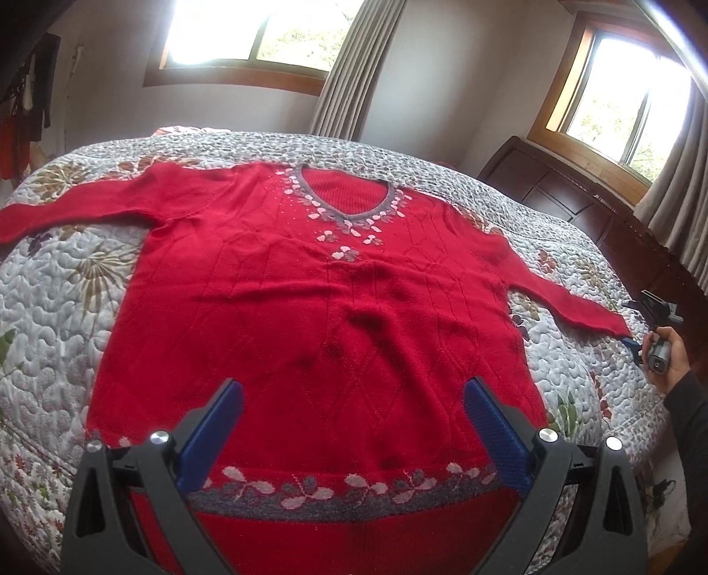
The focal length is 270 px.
The distance of the red knit sweater near column 310, row 319 from the surface at column 501, row 99 is about two thousand three hundred fifty-one millimetres.
Seen from the camera, the dark wooden headboard near column 575, row 198 lies at a depth of nine hundred forty-six millimetres.
The distance from the camera to the red knit sweater near column 310, row 319 is two hundred fifteen millimetres.
The surface at column 140, row 298 sits one hundred seventy-seven millimetres from the camera.
The direct distance between the surface at column 379, row 349 and the surface at column 489, row 100 works out to two thousand four hundred eighteen millimetres.
Going straight from the dark wooden headboard near column 575, row 198 to the surface at column 298, row 351 covers one thousand four hundred eighty-three millimetres.
